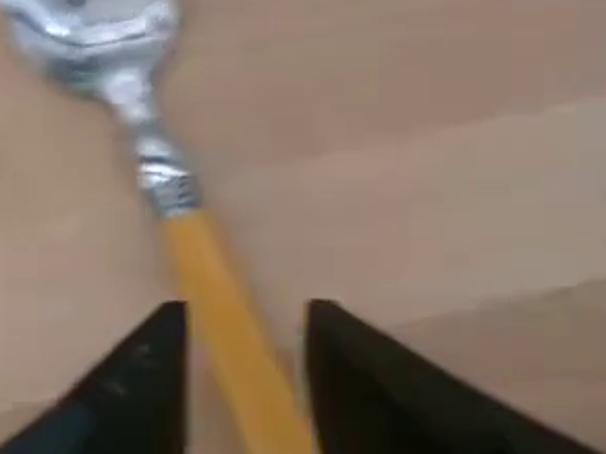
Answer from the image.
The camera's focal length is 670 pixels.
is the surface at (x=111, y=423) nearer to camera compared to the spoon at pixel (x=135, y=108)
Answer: Yes
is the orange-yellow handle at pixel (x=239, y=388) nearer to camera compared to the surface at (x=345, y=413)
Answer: No
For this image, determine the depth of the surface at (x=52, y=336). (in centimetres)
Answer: 15.6 centimetres
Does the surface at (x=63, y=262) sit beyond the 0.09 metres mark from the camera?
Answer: Yes
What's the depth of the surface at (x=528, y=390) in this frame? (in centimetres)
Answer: 17.7 centimetres
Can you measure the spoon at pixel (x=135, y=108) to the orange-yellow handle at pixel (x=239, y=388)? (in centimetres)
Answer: 7.2 centimetres
